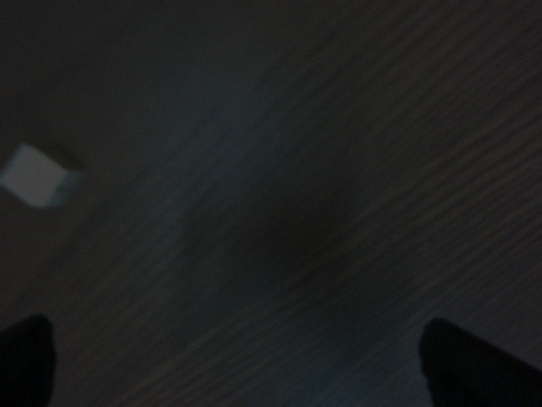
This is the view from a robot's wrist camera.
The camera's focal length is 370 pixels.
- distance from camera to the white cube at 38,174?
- 22.4 cm.
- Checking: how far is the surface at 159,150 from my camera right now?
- 25.4 cm.
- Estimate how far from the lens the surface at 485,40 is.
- 25.4 cm.
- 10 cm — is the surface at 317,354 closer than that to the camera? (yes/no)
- No.
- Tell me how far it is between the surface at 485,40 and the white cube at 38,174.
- 30.7 cm.
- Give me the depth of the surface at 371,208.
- 25.9 cm.
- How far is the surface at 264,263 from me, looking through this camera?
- 26.0 cm.
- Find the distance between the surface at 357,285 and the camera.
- 26.2 cm.
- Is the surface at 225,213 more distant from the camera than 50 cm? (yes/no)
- No.
